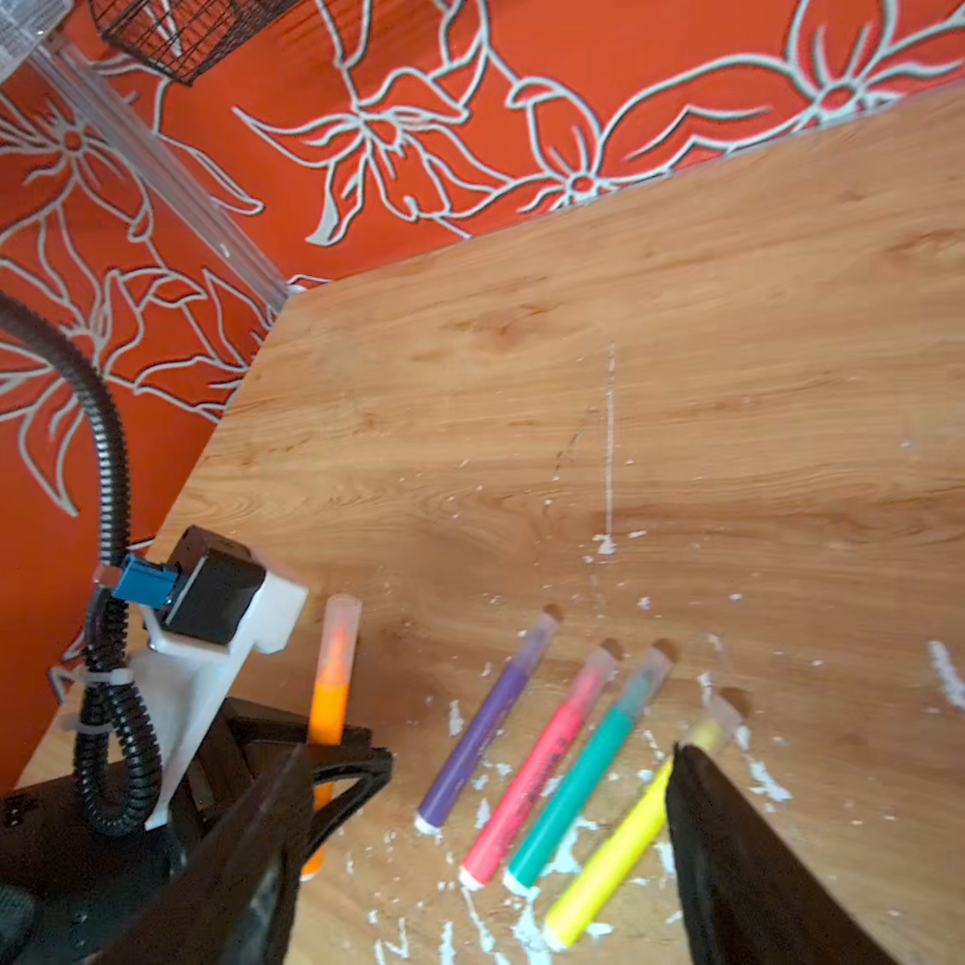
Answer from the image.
(1) Listing the orange pen at x=328, y=705 and the purple pen at x=500, y=701 by position from left to right, someone accidentally reversed the order. Which ended up first, the orange pen at x=328, y=705 or the purple pen at x=500, y=701? Format: JSON
Solution: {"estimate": "the purple pen"}
(2) For an arm entering from the right edge of the camera's view, which of the yellow pen at x=607, y=869 or the orange pen at x=328, y=705 is first in line? Format: JSON
Solution: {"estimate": "the yellow pen"}
